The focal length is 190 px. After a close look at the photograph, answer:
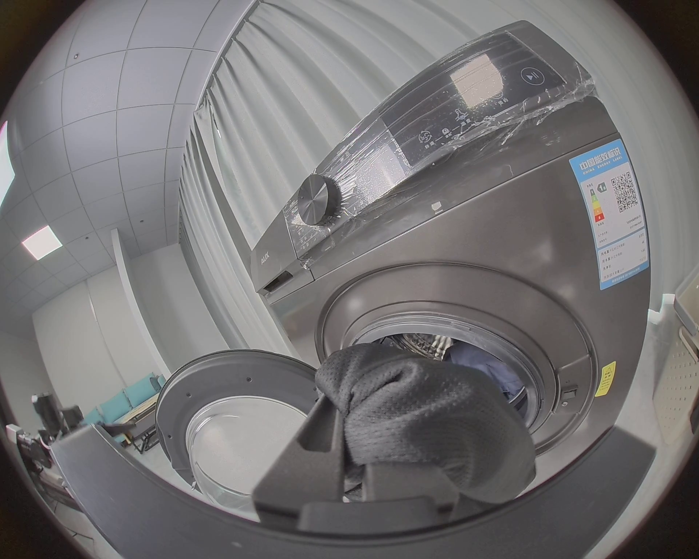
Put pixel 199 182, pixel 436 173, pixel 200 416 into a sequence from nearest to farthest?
pixel 436 173
pixel 200 416
pixel 199 182

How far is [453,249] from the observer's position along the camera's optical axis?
0.506 feet

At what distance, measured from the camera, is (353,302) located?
0.873ft

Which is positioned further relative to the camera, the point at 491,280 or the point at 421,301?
the point at 421,301

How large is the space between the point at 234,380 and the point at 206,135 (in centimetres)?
209.4

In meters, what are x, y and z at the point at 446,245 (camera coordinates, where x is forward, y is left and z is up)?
(0.156, -0.087, 0.030)

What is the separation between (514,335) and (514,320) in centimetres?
2.0

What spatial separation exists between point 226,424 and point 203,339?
11.665 ft

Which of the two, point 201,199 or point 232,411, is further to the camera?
point 201,199

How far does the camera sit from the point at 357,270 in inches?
8.82

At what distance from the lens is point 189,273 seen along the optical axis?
2.92 metres

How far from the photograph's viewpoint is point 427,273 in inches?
7.26

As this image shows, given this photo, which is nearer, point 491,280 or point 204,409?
point 491,280

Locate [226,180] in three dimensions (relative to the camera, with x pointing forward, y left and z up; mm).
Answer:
(1256, 1002, 801)

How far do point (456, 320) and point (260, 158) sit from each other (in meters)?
1.34

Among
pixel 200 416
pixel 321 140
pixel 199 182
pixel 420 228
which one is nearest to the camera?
pixel 420 228

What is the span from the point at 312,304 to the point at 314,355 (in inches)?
5.77

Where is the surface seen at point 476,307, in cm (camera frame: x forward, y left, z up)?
(16.8, -12.8, -2.8)

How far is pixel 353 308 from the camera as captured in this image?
27.1cm

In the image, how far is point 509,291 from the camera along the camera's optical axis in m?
0.14

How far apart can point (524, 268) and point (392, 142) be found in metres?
0.16

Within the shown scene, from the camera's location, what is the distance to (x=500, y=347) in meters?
0.16

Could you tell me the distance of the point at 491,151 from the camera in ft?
0.34
